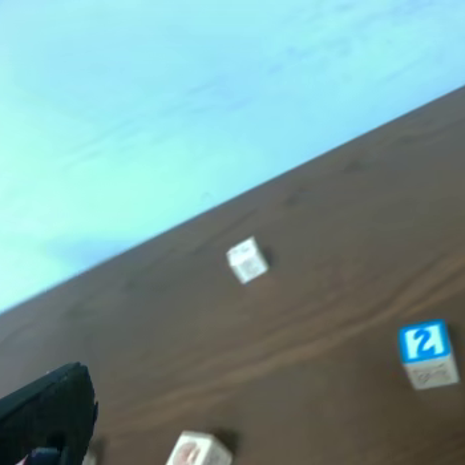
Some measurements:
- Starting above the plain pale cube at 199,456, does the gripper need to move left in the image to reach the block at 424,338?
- No.
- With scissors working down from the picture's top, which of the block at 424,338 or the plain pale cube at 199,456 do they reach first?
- The block.
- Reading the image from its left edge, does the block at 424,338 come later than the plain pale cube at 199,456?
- Yes.
